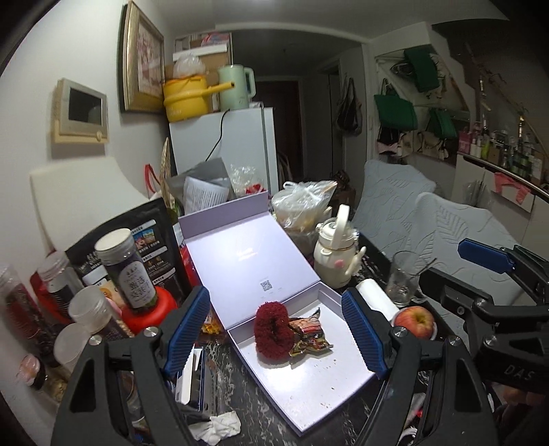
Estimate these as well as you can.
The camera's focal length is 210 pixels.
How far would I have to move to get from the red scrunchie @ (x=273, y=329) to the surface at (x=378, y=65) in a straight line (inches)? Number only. 88.1
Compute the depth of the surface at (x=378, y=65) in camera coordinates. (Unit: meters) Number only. 1.326
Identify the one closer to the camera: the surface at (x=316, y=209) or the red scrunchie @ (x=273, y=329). red scrunchie @ (x=273, y=329)
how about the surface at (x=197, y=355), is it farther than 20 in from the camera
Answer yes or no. no
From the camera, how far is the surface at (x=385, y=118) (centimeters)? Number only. 144.3
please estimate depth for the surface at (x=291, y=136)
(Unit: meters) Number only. 3.567
